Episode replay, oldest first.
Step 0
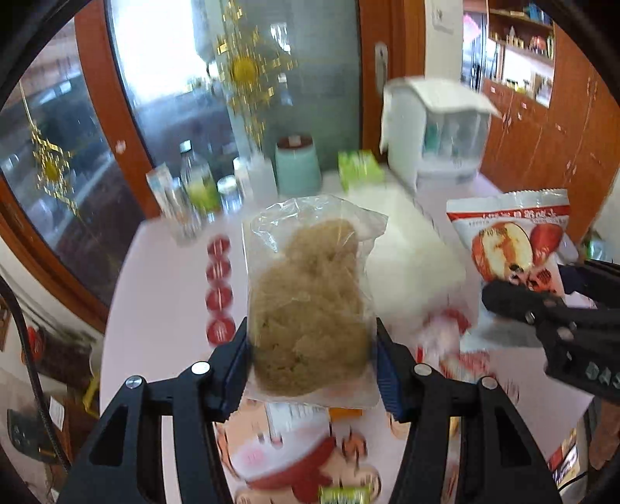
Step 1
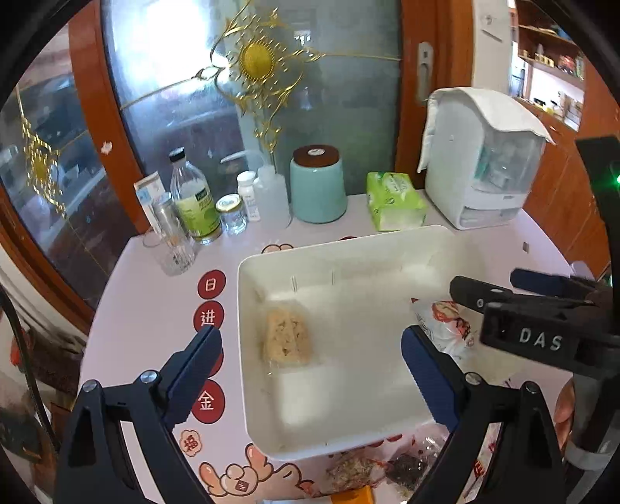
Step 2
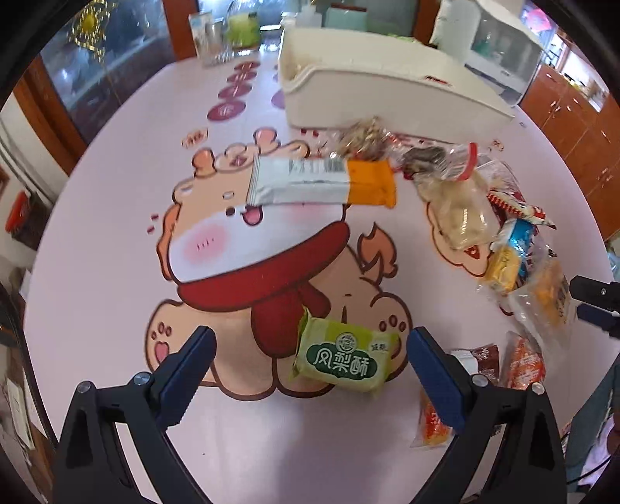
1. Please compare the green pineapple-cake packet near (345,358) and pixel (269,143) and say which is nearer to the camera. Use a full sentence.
Between the green pineapple-cake packet near (345,358) and pixel (269,143), the one that comes first in depth is the green pineapple-cake packet near (345,358).
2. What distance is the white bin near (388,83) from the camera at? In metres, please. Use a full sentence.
In this image, the depth of the white bin near (388,83) is roughly 0.181 meters.
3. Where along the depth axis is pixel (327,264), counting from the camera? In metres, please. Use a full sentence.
The estimated depth of pixel (327,264) from the camera is 0.182 meters.
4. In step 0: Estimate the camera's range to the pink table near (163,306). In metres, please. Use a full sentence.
From the look of it, the pink table near (163,306) is 0.433 meters from the camera.
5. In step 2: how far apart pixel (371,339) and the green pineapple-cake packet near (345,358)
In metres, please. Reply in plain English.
Straight-line distance, pixel (371,339) to the green pineapple-cake packet near (345,358): 0.021 meters.
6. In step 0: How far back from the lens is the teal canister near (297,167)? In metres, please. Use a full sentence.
The distance between the lens and the teal canister near (297,167) is 0.533 meters.
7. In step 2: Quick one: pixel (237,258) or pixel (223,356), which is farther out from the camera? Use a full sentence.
Checking pixel (223,356) against pixel (237,258), the farther from the camera turns out to be pixel (237,258).
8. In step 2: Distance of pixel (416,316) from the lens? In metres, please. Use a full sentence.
The depth at pixel (416,316) is 0.167 meters.
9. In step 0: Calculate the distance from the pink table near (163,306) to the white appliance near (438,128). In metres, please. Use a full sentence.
Going straight from the pink table near (163,306) to the white appliance near (438,128) covers 0.752 meters.
